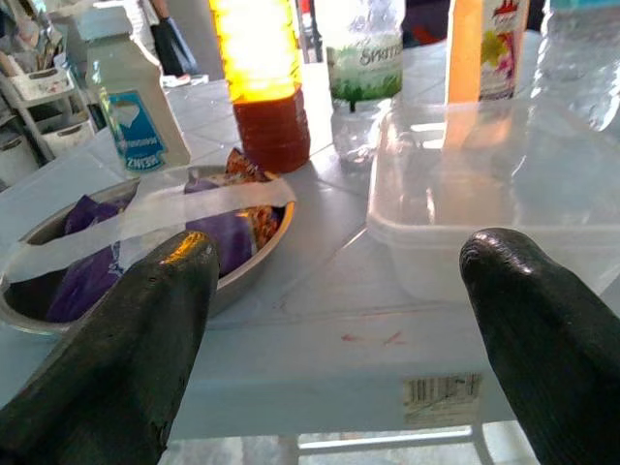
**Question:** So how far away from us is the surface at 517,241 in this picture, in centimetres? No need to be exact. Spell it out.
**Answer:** nine centimetres

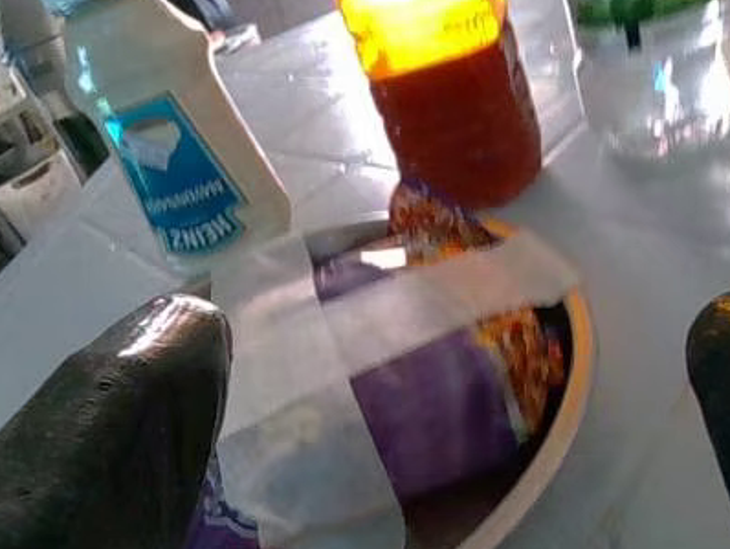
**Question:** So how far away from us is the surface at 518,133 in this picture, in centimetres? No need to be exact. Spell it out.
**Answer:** twenty-nine centimetres

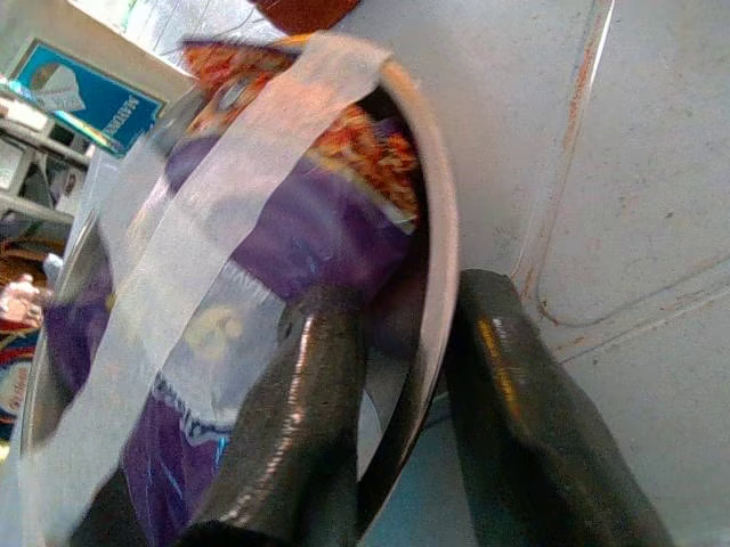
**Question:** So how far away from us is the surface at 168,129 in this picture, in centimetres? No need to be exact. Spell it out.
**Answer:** seventeen centimetres

